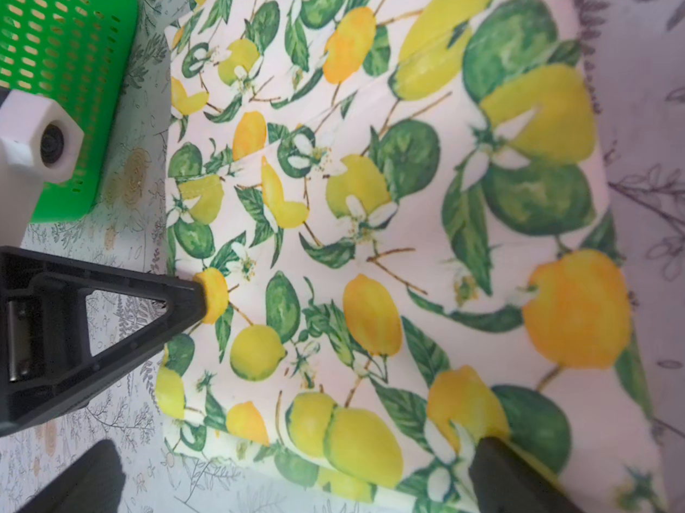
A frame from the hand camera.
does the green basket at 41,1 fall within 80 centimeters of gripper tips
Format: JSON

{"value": true}

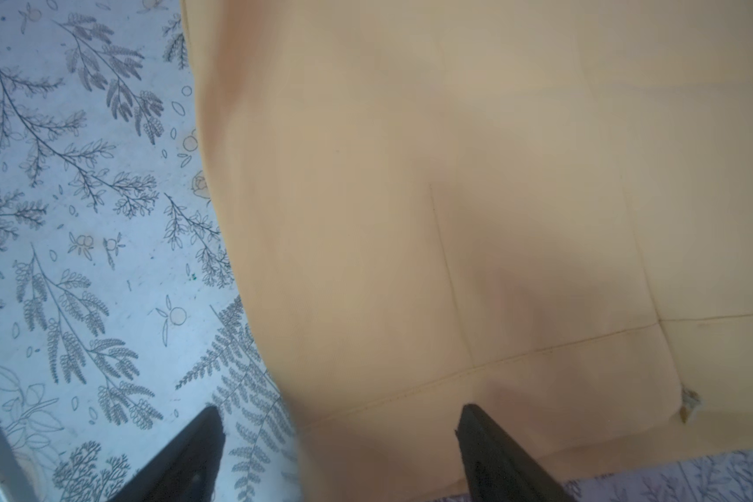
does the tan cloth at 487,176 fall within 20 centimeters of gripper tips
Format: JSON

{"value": true}

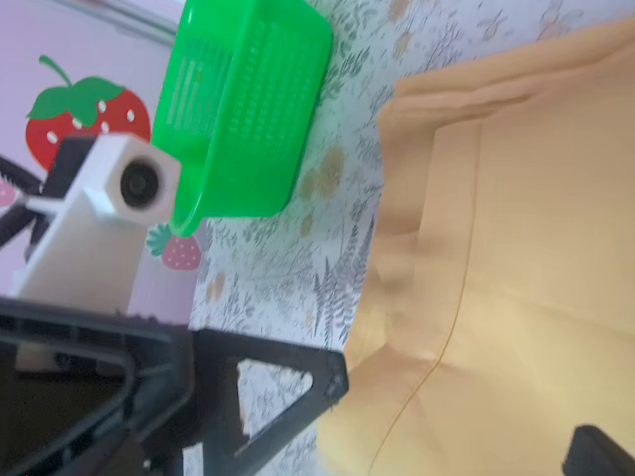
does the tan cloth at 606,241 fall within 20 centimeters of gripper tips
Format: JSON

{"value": true}

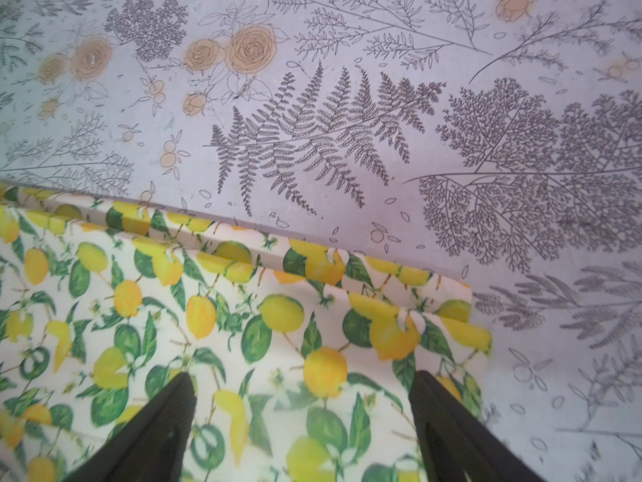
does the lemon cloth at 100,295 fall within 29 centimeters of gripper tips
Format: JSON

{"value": true}

